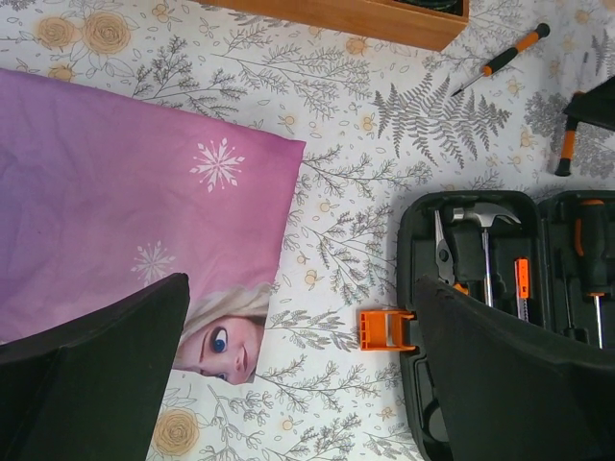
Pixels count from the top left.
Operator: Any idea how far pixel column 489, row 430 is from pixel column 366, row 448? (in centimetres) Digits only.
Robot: 29.9
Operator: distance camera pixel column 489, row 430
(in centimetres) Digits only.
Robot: 9.0
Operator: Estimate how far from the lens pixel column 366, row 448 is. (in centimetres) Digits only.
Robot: 34.8
